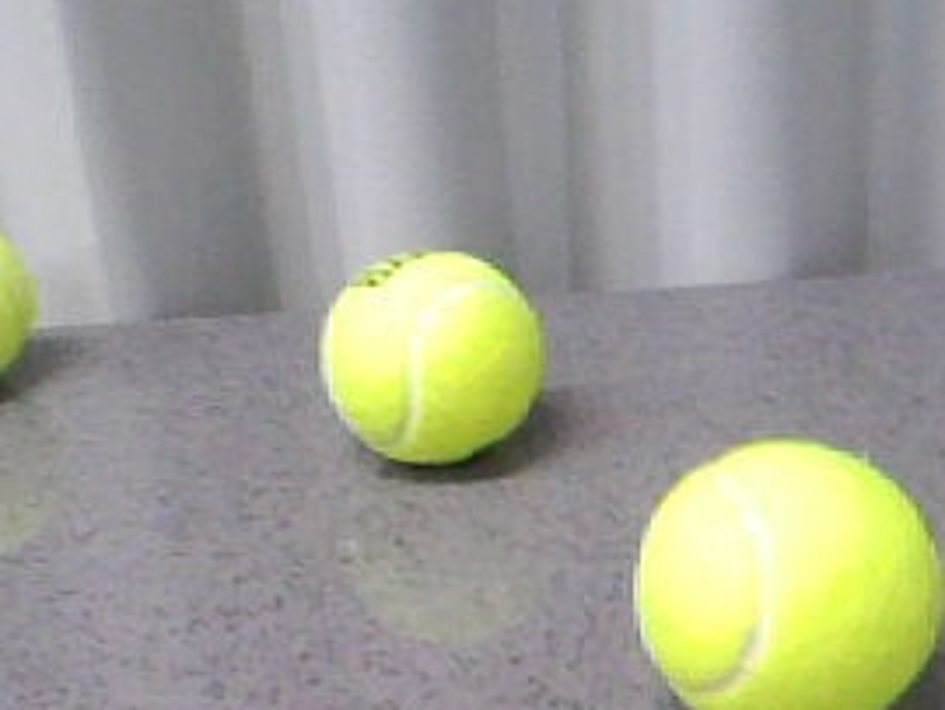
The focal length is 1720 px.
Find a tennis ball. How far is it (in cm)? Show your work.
Position in the image: (792, 564)
Endpoints: (635, 591), (943, 591)
Size in the image = 943 - 635 = 308 px
Real size: about 6.5 cm
Distance from the camera = focal length * real size / size in the image = 1720 * 6.5 / 308 = 36.3 cm
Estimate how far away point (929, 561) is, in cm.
36.8
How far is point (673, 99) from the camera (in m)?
0.649
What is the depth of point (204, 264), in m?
0.696
